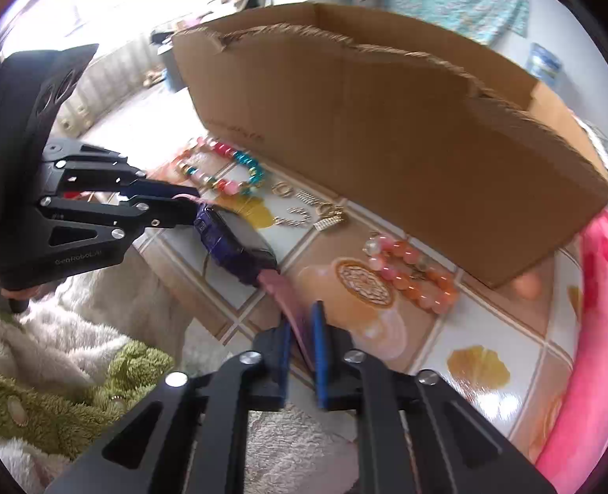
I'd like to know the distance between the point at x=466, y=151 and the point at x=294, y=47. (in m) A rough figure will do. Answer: Around 0.12 m, point to point.
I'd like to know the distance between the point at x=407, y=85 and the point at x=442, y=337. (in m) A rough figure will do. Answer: Around 0.16 m, point to point.
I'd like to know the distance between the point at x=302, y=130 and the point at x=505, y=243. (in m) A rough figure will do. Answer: Around 0.18 m, point to point.
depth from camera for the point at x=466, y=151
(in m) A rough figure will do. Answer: 0.11 m from the camera.
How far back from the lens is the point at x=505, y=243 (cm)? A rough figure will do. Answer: 13 cm.
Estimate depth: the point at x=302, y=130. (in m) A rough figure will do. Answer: Roughly 0.18 m.
